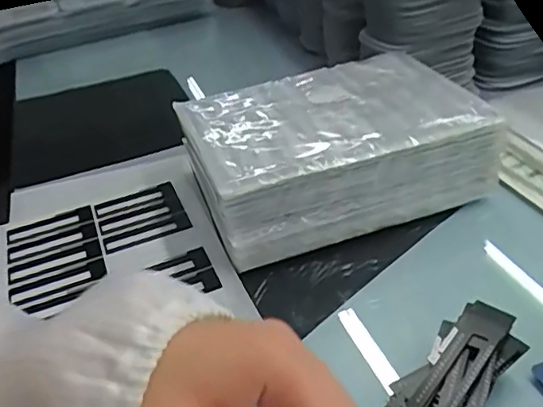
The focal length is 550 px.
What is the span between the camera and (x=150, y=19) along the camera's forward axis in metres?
1.16

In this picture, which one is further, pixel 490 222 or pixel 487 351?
pixel 490 222

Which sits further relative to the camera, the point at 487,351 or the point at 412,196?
the point at 412,196

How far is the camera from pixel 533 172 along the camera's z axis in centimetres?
54.9

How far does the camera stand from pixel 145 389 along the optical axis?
0.605 ft

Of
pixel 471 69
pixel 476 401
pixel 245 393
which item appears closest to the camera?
pixel 245 393

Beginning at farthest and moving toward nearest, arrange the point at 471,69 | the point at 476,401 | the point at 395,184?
the point at 471,69, the point at 395,184, the point at 476,401

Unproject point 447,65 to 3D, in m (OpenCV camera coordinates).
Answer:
(0.210, -0.165, 0.663)

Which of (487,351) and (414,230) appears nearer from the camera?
(487,351)

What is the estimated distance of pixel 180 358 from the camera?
20.1cm

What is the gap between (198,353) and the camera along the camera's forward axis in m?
0.21

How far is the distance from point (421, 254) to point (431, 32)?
27.2 centimetres

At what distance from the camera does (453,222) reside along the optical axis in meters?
0.53

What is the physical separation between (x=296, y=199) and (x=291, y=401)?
27.9cm

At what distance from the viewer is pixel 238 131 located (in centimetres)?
52.8

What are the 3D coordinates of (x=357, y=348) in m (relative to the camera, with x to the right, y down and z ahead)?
(0.069, 0.116, 0.444)

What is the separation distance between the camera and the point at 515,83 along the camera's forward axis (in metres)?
0.74

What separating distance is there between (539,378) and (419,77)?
0.31m

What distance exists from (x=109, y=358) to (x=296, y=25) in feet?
2.80

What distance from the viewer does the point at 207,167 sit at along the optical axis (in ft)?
1.57

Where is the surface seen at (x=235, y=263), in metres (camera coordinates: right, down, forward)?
(-0.031, 0.053, 0.485)

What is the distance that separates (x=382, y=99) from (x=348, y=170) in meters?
0.11

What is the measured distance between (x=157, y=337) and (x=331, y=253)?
1.087 feet
